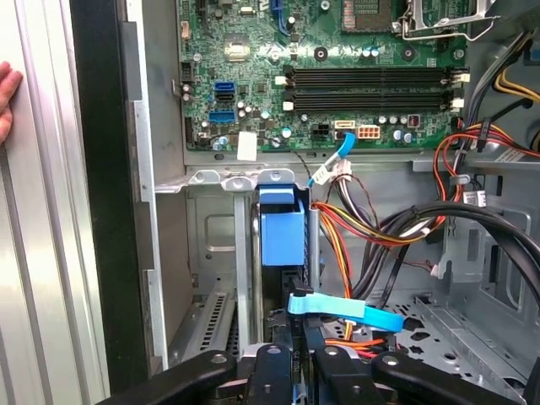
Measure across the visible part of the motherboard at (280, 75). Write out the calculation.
Real span ≈ 24.4 cm
Edge pixels: (180, 75), (467, 75)
Span in the image = 467 - 180 = 287 px
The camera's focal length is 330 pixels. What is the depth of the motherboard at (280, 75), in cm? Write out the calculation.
Depth = focal length · real span / span in the image = 330 · 24.4 / 287 = 28.1 cm
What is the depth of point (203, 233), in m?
0.330
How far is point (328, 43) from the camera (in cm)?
29.0
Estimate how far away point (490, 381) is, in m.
0.215
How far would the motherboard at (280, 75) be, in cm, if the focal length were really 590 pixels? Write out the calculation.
Depth = focal length · real span / span in the image = 590 · 24.4 / 287 = 50.2 cm
